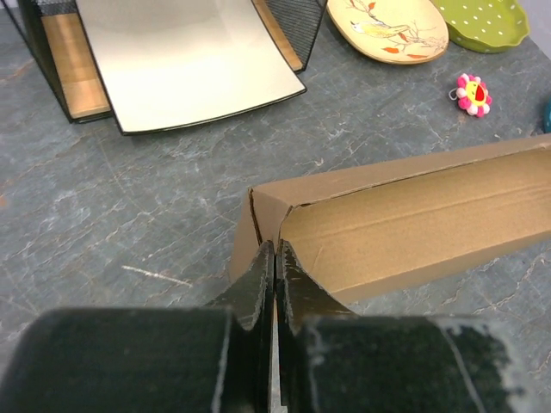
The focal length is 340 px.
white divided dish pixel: Not in frame.
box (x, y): 405,215
